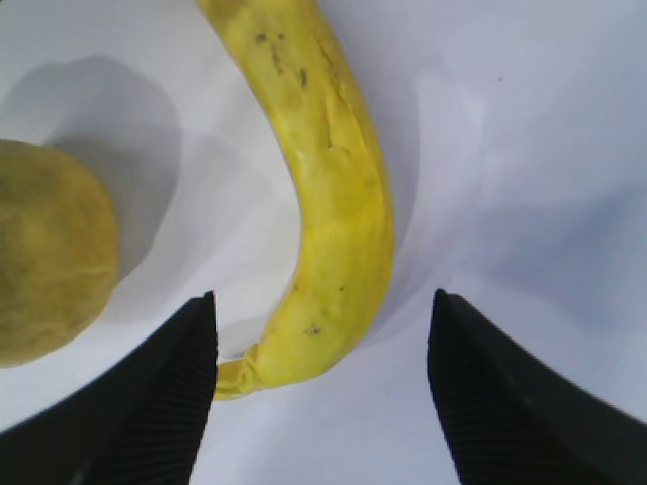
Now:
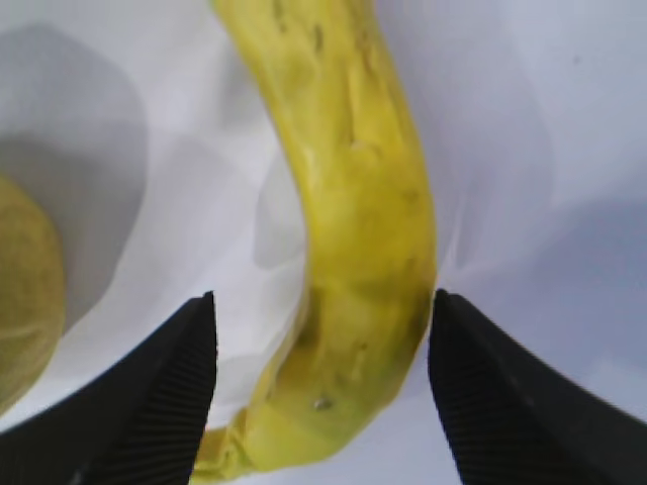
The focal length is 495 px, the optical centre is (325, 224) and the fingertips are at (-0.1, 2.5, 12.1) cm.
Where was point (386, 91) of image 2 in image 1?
[352, 111]
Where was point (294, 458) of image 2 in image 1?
[293, 373]
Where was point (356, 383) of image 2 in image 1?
[336, 314]
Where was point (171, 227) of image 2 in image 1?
[199, 205]
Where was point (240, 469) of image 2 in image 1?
[253, 385]
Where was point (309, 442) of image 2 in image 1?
[304, 360]
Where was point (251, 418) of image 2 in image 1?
[261, 348]
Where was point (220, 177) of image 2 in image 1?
[237, 167]
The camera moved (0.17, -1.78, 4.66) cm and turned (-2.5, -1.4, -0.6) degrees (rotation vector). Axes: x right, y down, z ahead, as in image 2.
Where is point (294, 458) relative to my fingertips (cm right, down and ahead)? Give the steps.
In image 1: (293, 373)
Lens distortion: small
With the camera's turn undone = (293, 373) rotated by (2.5, 1.4, 0.6) degrees = (304, 349)
Shift in y = 349 - 458 = -109 px
Pixels from centre = 349 - 224 = 125 px
Depth = (focal length × move down - pixels from centre × move ahead) / shift = (495 × (-1.78) - 125 × 4.66) / (-109) = (-881.1 - 582.5) / (-109) = -1463.6 / (-109) = 13.4 cm
Right of the camera = (x - centre x) × depth / focal length = (294 - 325) × 13.4 / 495 = -0.8 cm
Down from the camera = (y - centre y) × depth / focal length = (458 - 224) × 13.4 / 495 = 6.3 cm
From the fingertips = (right, down, depth) - fingertips = (-0.8, 6.3, 13.4) - (-0.1, 2.5, 12.1) = (-0.7, 3.8, 1.3) cm
Between the fingers? no
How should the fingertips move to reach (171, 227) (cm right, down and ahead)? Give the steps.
In image 1: (199, 205)
Lens distortion: small
With the camera's turn undone = (199, 205) rotated by (2.5, 1.4, 0.6) degrees = (212, 182)
Shift in y = 182 - 227 = -45 px
Pixels from centre = 182 - 224 = -42 px
Depth = (focal length × move down - pixels from centre × move ahead) / shift = (495 × (-1.78) - (-42) × 4.66) / (-45) = (-881.1 - (-195.72)) / (-45) = -685.38 / (-45) = 15.2 cm
Right of the camera = (x - centre x) × depth / focal length = (171 - 325) × 15.2 / 495 = -4.7 cm
Down from the camera = (y - centre y) × depth / focal length = (227 - 224) × 15.2 / 495 = 0.1 cm
From the fingertips = (right, down, depth) - fingertips = (-4.7, 0.1, 15.2) - (-0.1, 2.5, 12.1) = (-4.6, -2.4, 3.1) cm
Between the fingers? no
